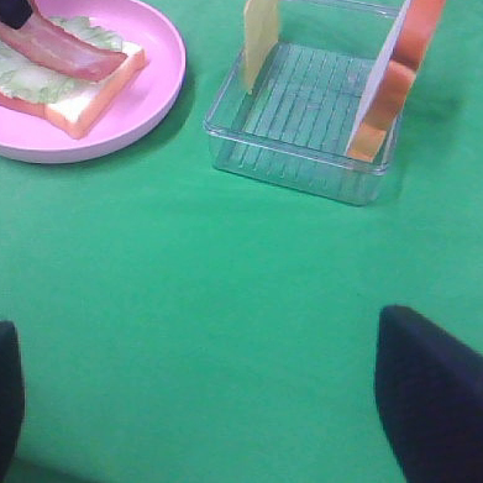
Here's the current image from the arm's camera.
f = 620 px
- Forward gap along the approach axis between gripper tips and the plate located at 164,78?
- About 43.0 centimetres
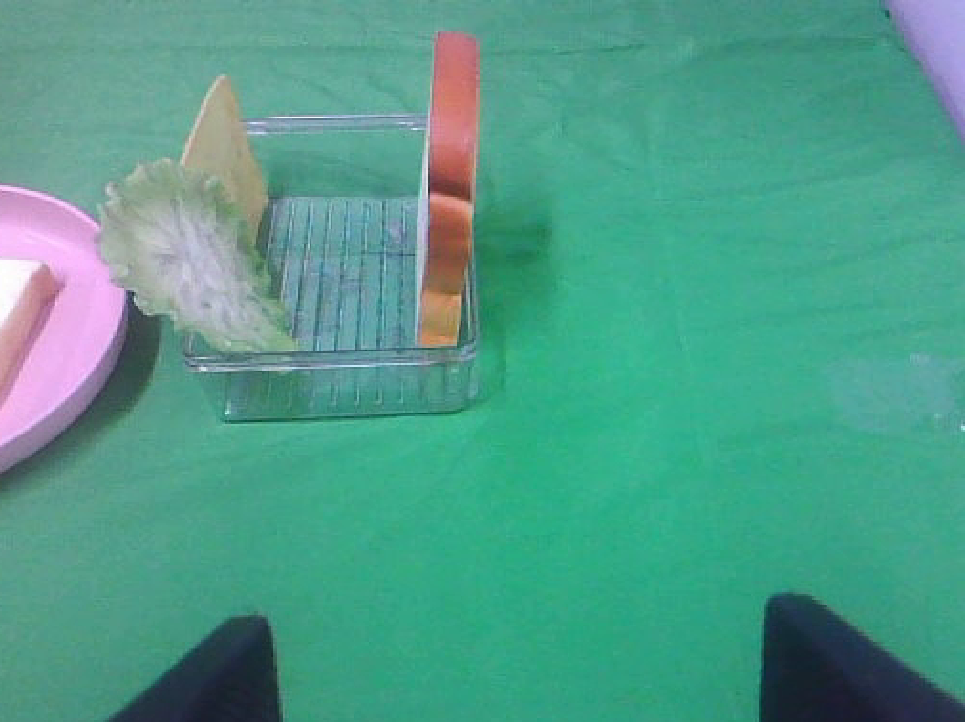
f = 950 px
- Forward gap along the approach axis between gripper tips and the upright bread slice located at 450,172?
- About 31.5 centimetres
